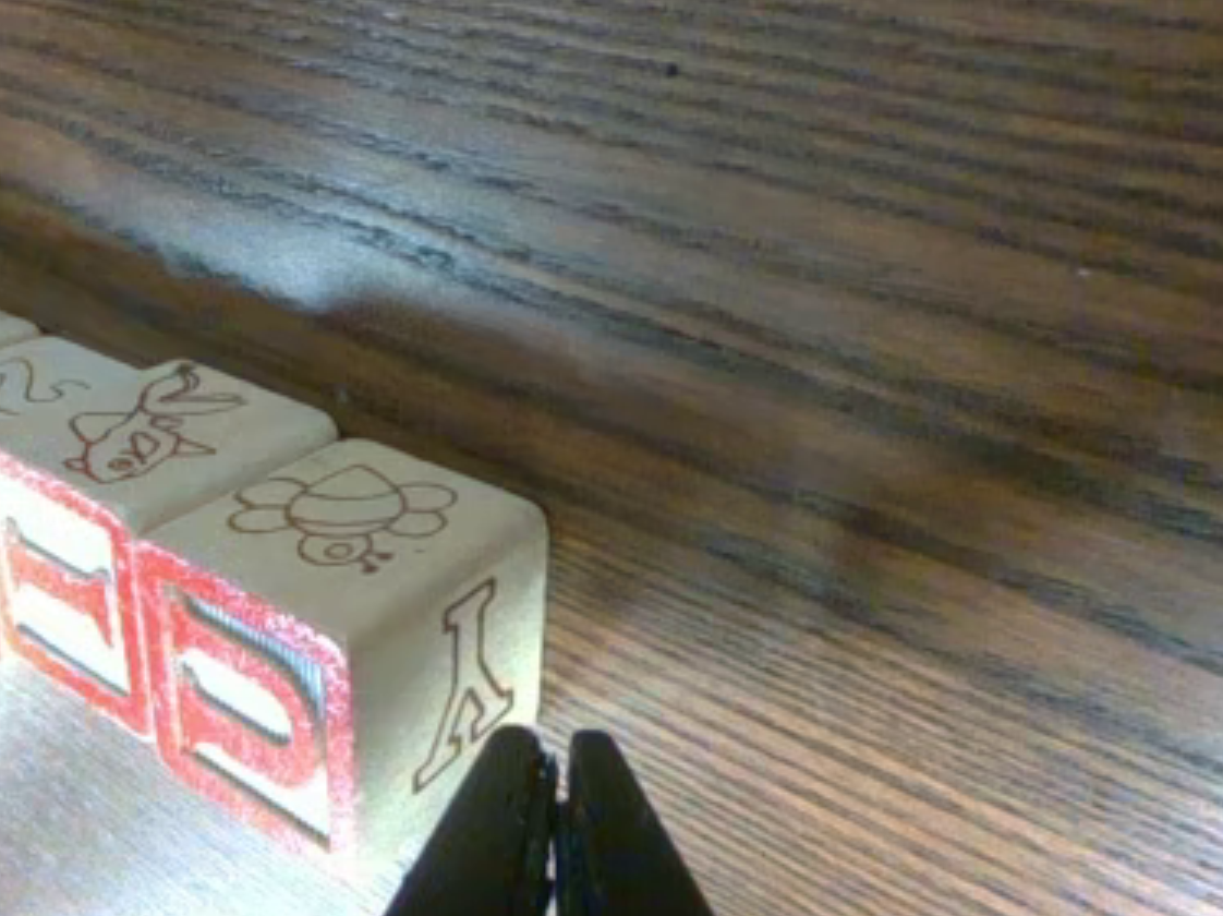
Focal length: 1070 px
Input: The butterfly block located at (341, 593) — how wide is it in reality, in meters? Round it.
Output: Roughly 0.04 metres
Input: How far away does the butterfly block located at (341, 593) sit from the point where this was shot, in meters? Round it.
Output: Roughly 0.10 metres
